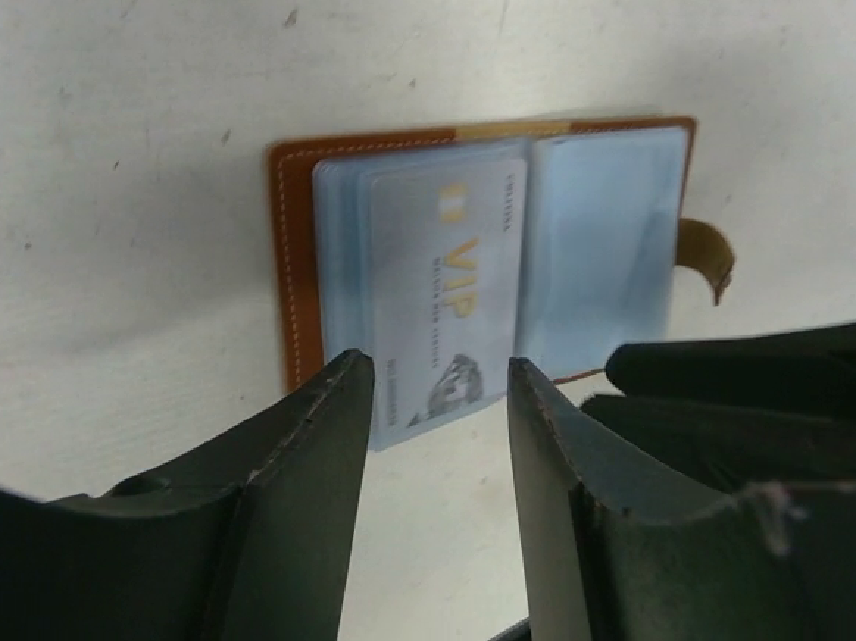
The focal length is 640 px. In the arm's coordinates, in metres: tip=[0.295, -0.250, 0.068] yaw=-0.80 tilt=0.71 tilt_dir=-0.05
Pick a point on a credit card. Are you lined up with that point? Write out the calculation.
Credit card: at (446, 208)
Going straight down, the gripper lands at: (355, 296)
Error right in the picture ≈ 0.030 m
Error up in the picture ≈ 0.022 m
Picture right, in the arm's axes = (cos(yaw), sin(yaw)) = (cos(-0.80), sin(-0.80)) = (0.697, -0.717)
Picture up, in the arm's axes = (-sin(yaw), cos(yaw)) = (0.717, 0.697)
Move = error right × picture right + error up × picture up = 0.030 × (0.697, -0.717) + 0.022 × (0.717, 0.697) = (0.037, -0.006) m
Goal = tip + move = (0.295, -0.250) + (0.037, -0.006) = (0.332, -0.256) m
Length of the move = √(0.037² + (-0.006)²) = 0.037 m
Lined up (within 0.02 m)? 0.037 ≥ 0.02, so no
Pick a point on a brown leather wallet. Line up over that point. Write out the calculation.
Brown leather wallet: at (702, 252)
Going straight down, the gripper lands at: (355, 296)
Error right in the picture ≈ 0.145 m
Error up in the picture ≈ -0.011 m, ignoring height (the point only appears above the landing spot because of the viewpoint)
Picture right, in the arm's axes = (cos(yaw), sin(yaw)) = (cos(-0.80), sin(-0.80)) = (0.697, -0.717)
Picture up, in the arm's axes = (-sin(yaw), cos(yaw)) = (0.717, 0.697)
Move = error right × picture right + error up × picture up = 0.145 × (0.697, -0.717) + (-0.011) × (0.717, 0.697) = (0.093, -0.112) m
Goal = tip + move = (0.295, -0.250) + (0.093, -0.112) = (0.388, -0.362) m
Length of the move = √(0.093² + (-0.112)²) = 0.146 m
Lined up already (within 0.02 m)? 0.146 ≥ 0.02, so no
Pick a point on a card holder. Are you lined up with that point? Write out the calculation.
Card holder: at (606, 233)
Going straight down, the gripper lands at: (355, 296)
Error right in the picture ≈ 0.098 m
Error up in the picture ≈ 0.003 m
Picture right, in the arm's axes = (cos(yaw), sin(yaw)) = (cos(-0.80), sin(-0.80)) = (0.697, -0.717)
Picture up, in the arm's axes = (-sin(yaw), cos(yaw)) = (0.717, 0.697)
Move = error right × picture right + error up × picture up = 0.098 × (0.697, -0.717) + 0.003 × (0.717, 0.697) = (0.070, -0.068) m
Goal = tip + move = (0.295, -0.250) + (0.070, -0.068) = (0.365, -0.318) m
Length of the move = √(0.070² + (-0.068)²) = 0.098 m
Lined up (within 0.02 m)? 0.098 ≥ 0.02, so no
